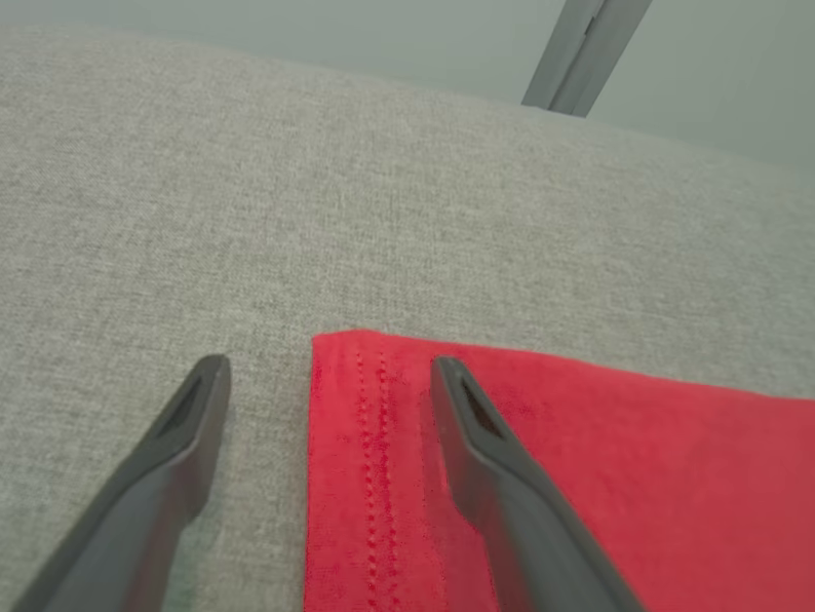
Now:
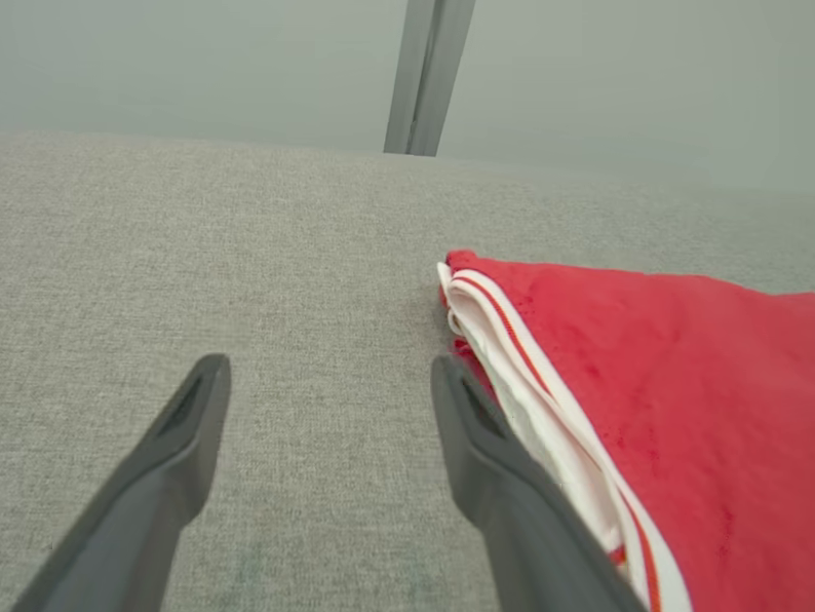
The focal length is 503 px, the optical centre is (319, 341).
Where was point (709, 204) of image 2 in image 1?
out of view
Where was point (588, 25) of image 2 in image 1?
out of view
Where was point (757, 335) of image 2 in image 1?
out of view
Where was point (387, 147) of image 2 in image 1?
[527, 98]
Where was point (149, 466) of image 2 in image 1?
on the gripper
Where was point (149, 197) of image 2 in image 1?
[252, 183]
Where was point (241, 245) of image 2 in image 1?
[418, 316]
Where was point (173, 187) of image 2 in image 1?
[291, 164]
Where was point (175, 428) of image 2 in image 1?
on the gripper
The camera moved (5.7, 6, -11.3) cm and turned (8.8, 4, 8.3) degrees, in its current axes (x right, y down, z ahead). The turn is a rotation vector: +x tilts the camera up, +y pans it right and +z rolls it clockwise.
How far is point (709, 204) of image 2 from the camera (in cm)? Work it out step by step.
Match in image 1: out of view, so can't triangulate
Estimated depth ≈ 35.9 cm
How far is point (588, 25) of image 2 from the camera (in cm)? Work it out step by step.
Match in image 1: out of view, so can't triangulate
Estimated depth ≈ 58.8 cm
